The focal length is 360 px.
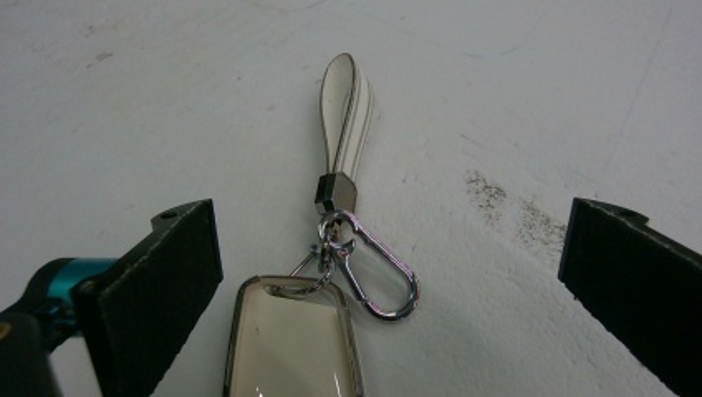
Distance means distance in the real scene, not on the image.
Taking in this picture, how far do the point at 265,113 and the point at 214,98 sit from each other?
0.099 feet

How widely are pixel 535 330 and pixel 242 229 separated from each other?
0.382 feet

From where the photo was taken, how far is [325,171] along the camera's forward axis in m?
0.163

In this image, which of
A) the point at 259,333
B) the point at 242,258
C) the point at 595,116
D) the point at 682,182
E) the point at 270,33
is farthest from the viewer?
the point at 270,33

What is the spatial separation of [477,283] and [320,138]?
0.315 ft

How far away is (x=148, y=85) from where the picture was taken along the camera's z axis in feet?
0.633

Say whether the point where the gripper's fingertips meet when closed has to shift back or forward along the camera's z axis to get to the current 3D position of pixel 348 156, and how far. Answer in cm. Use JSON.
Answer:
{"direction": "forward", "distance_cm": 4.0}

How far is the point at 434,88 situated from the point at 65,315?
18.8cm

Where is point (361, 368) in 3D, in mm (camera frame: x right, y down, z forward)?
(4, 56, 119)

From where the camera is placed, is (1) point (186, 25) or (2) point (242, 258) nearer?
(2) point (242, 258)

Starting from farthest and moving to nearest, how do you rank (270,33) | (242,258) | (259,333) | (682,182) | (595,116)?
(270,33) → (595,116) → (682,182) → (242,258) → (259,333)

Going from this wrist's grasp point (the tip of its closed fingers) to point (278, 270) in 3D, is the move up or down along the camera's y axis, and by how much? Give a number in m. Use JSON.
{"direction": "down", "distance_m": 0.021}

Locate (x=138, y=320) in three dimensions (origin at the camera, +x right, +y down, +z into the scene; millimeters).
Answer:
(-37, 21, 62)

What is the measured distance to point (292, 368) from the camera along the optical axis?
0.352 feet

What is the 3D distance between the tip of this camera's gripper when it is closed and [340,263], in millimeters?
26

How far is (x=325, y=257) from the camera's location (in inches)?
5.01

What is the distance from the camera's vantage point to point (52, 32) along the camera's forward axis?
0.218 metres

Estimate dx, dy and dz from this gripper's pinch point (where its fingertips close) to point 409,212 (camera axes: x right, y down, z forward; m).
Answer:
(0.016, 0.000, 0.042)

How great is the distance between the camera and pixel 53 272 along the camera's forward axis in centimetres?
6.9

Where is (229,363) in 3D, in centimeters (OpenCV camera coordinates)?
(-3.6, 4.9, 10.6)

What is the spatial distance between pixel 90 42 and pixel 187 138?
11.0 centimetres

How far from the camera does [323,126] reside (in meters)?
0.164

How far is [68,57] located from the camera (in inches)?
8.05

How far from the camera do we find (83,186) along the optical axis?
15.4 centimetres

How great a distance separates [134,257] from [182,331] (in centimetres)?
2.1

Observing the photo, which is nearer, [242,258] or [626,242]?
[626,242]
